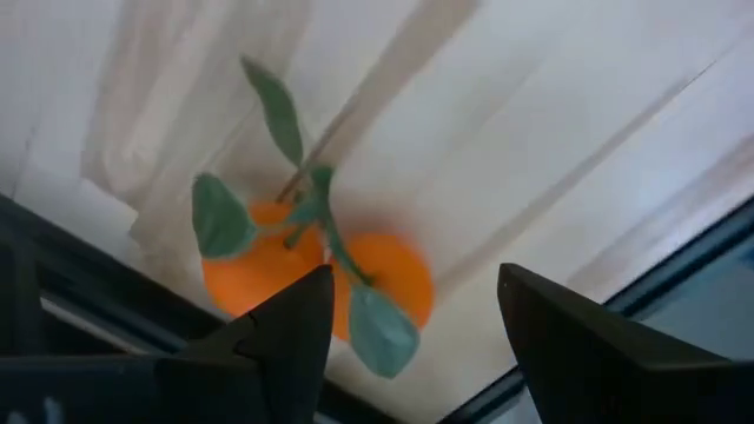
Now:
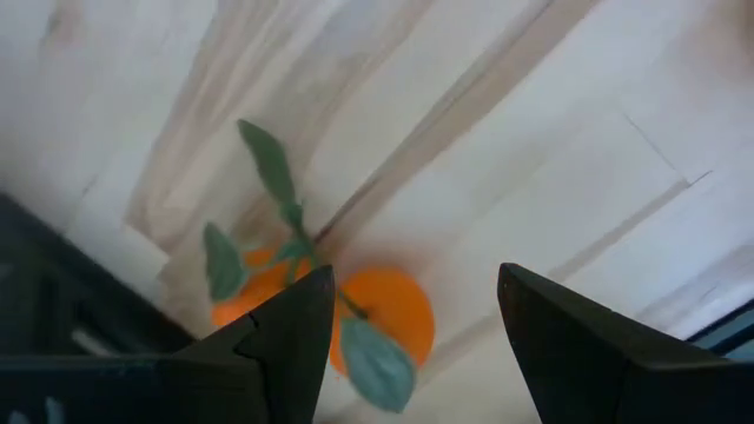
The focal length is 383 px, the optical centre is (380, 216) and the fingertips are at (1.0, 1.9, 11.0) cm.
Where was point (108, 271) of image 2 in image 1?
[70, 233]
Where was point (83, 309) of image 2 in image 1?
[43, 270]
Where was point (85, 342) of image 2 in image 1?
[56, 310]
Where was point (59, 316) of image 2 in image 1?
[18, 283]
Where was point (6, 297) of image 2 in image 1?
out of view
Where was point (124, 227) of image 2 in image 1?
[80, 183]
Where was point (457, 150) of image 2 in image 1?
[436, 67]
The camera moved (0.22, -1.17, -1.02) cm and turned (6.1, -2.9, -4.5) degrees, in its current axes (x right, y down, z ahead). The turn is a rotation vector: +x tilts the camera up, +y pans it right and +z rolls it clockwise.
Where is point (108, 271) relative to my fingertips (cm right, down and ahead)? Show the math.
Same point in image 1: (70, 233)
Lens distortion: small
Corrected for the turn = (70, 233) rotated by (-6.1, 2.9, 4.5) degrees = (97, 250)
Shift in y = 250 - 271 = -21 px
Pixels from centre = 250 - 216 = 34 px
Depth = (focal length × move down - pixels from centre × move ahead) / shift = (383 × (-1.17) - 34 × (-1.02)) / (-21) = (-448.11 - (-34.68)) / (-21) = -413.43 / (-21) = 19.7 cm
Right of the camera ≈ -14.2 cm
Down from the camera ≈ 2.9 cm
From the fingertips = (right, down, depth) - fingertips = (-14.2, 2.9, 19.7) - (1.0, 1.9, 11.0) = (-15.2, 1.0, 8.7) cm
Between the fingers? no
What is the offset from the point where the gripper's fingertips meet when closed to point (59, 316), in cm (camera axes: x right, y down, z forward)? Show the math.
Same point in image 1: (18, 283)
Lens distortion: small
Corrected for the turn = (18, 283) rotated by (-6.1, 2.9, 4.5) degrees = (41, 294)
Shift in y = 294 - 316 = -22 px
Pixels from centre = 294 - 216 = 78 px
Depth = (focal length × move down - pixels from centre × move ahead) / shift = (383 × (-1.17) - 78 × (-1.02)) / (-22) = (-448.11 - (-79.56)) / (-22) = -368.55 / (-22) = 16.8 cm
Right of the camera ≈ -14.3 cm
Down from the camera ≈ 4.4 cm
From the fingertips = (right, down, depth) - fingertips = (-14.3, 4.4, 16.8) - (1.0, 1.9, 11.0) = (-15.3, 2.5, 5.8) cm
Between the fingers? no
